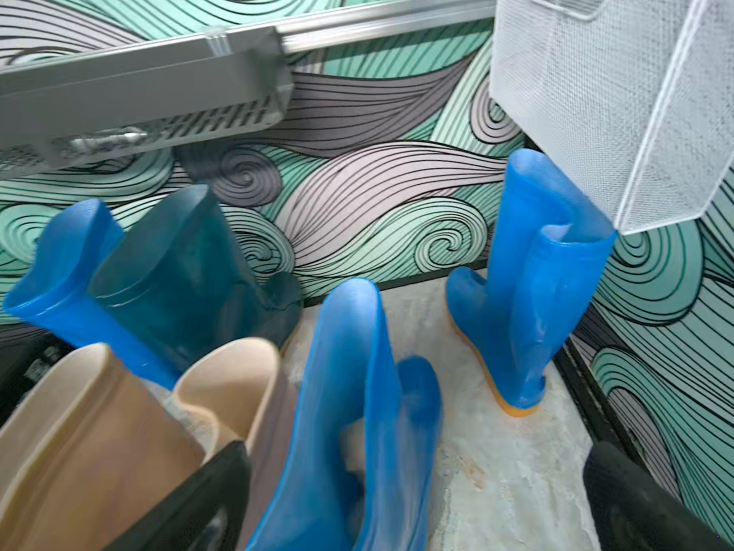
<question>Would a camera move just long enough to touch the beige boot at <88, 455> be too short to touch the orange-soled blue boot at <518, 312>?</question>
<answer>Yes</answer>
<question>Which direction, left or right from the camera's perspective, does the orange-soled blue boot at <518, 312> travel if someone pushes it directly away from the beige boot at <88, 455>?</question>
<answer>Right</answer>
<question>If I nudge the orange-soled blue boot at <518, 312> closer to the beige boot at <88, 455>, which way does it travel in the photo, left or right?</question>
<answer>Left</answer>
